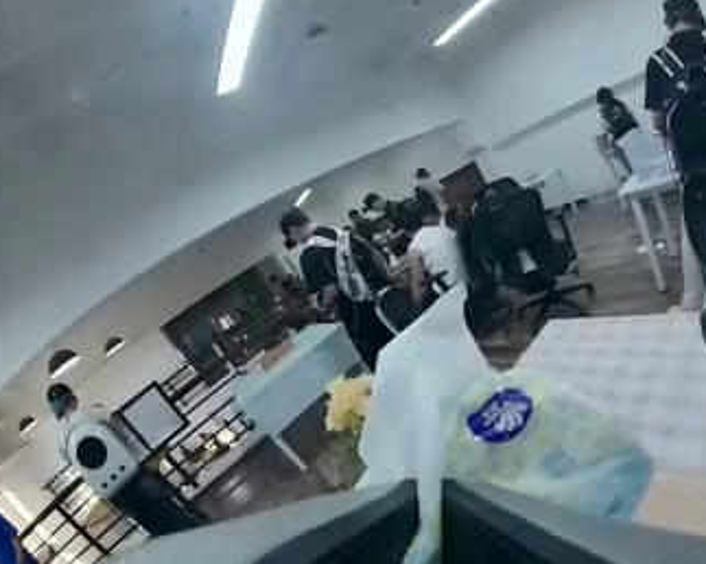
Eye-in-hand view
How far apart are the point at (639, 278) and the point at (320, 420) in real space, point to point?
Straight line: 312 centimetres.
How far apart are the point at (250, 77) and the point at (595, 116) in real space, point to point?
Straight line: 446 centimetres.
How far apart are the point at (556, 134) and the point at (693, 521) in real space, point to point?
Straight line: 545 centimetres.
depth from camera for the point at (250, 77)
It's 354 centimetres away.
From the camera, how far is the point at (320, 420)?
Approximately 307 centimetres.
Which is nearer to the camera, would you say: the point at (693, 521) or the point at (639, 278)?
The point at (693, 521).
